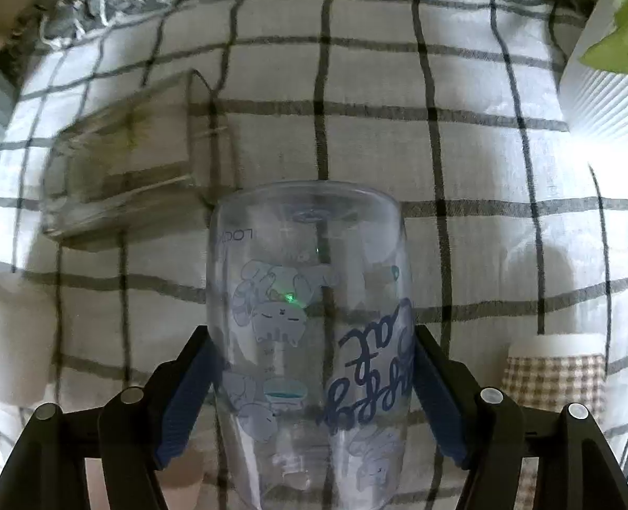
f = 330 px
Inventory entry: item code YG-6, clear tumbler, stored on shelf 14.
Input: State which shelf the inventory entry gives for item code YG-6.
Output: The entry gives shelf 14 for item code YG-6.
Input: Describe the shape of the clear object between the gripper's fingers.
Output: Roughly cylindrical
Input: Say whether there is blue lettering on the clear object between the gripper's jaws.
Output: Yes, there is blue lettering on it.
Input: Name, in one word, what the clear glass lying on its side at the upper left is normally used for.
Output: Drinking
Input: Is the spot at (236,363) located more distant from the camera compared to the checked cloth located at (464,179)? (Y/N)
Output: N
